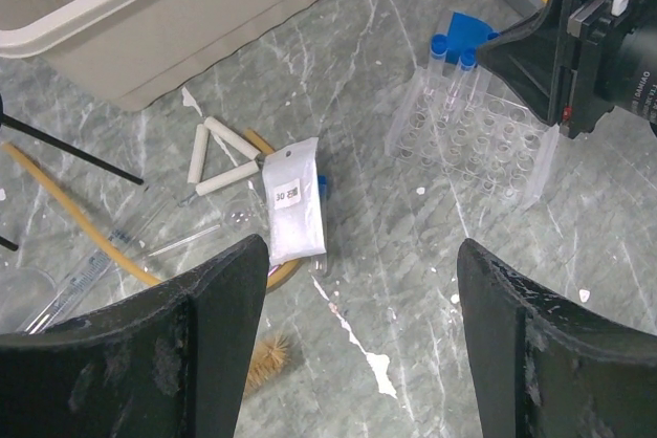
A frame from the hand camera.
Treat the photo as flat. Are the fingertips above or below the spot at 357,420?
above
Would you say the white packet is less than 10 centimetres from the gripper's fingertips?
no
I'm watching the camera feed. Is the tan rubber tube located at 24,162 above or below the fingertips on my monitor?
above
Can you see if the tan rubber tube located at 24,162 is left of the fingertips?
yes
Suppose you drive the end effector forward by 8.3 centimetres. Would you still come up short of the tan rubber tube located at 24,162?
yes
